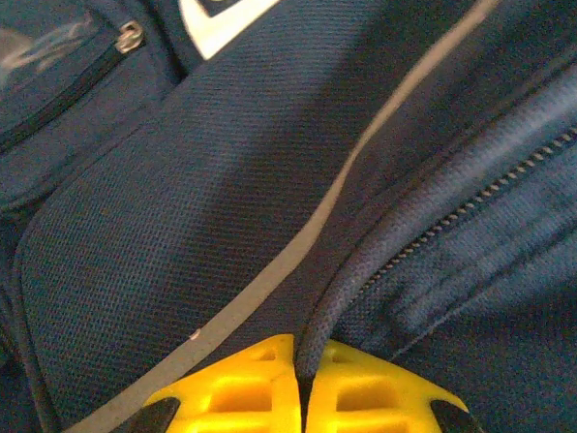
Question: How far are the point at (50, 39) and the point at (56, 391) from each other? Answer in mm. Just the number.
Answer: 171

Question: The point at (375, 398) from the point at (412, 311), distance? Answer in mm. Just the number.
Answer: 35

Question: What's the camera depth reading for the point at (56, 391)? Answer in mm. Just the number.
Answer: 135

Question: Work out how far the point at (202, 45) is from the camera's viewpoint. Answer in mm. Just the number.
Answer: 179

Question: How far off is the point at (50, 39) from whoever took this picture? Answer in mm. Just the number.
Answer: 198

